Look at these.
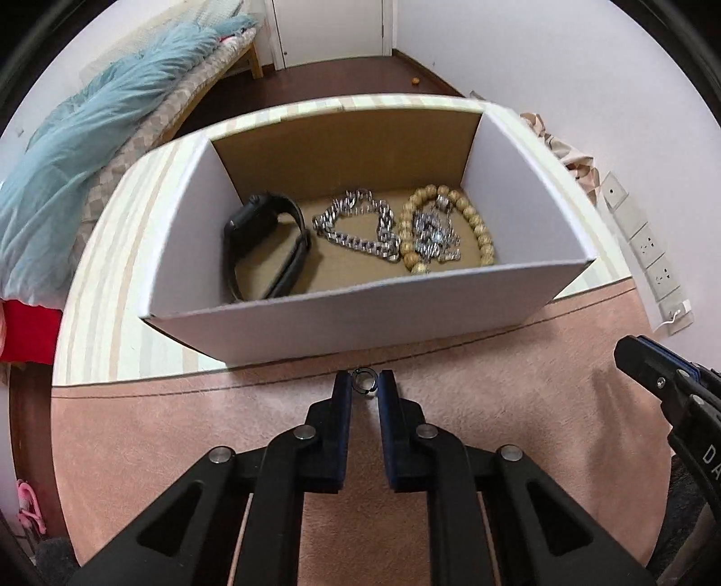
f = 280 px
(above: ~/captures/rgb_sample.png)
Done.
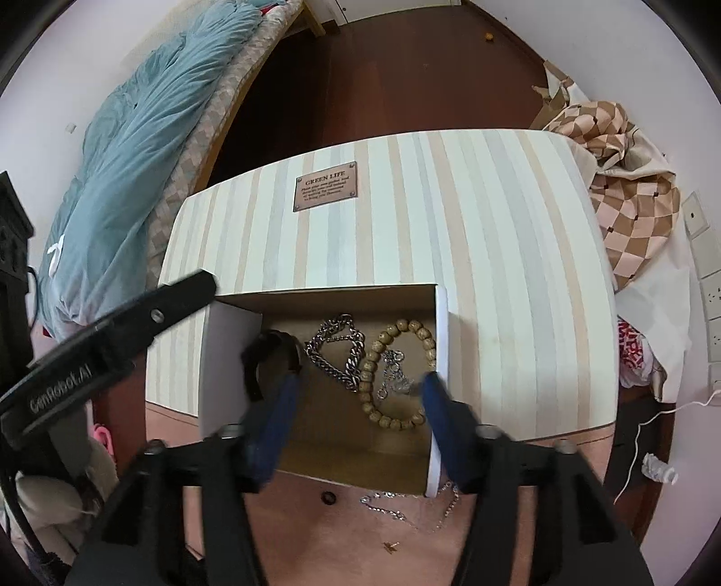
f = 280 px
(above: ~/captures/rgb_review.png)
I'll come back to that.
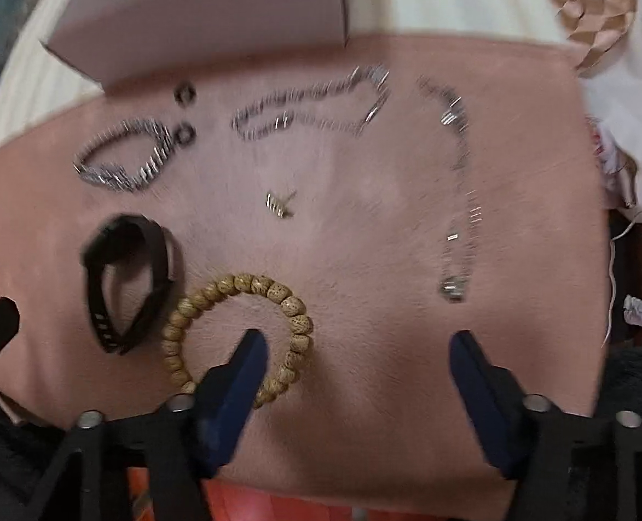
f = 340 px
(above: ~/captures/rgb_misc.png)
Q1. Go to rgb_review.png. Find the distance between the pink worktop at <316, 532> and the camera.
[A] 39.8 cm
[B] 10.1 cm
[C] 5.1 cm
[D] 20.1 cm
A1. [D]

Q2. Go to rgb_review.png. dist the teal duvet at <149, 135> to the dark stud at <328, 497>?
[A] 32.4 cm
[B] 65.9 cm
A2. [B]

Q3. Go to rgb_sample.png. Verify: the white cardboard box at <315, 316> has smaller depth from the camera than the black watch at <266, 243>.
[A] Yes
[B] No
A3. [A]

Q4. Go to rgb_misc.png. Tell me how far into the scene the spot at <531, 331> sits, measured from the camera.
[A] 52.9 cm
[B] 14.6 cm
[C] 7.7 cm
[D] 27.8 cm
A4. [B]

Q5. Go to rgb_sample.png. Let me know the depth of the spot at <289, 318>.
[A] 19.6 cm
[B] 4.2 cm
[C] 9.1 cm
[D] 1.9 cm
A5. [C]

